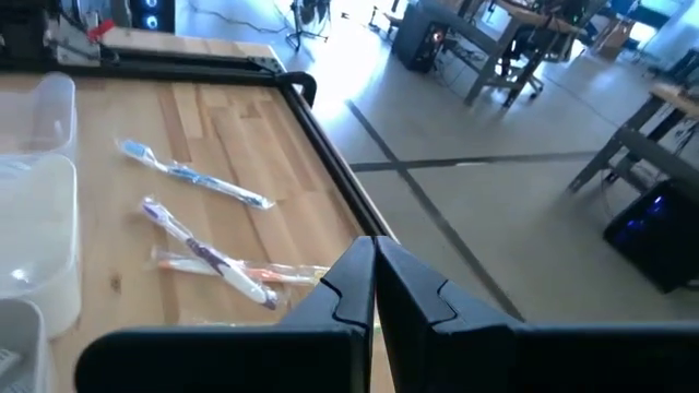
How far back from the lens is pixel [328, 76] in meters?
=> 2.83 metres
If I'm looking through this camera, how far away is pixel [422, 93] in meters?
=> 3.13 metres
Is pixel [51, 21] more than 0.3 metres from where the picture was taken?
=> Yes
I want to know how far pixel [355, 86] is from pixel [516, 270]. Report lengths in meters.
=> 1.79 metres
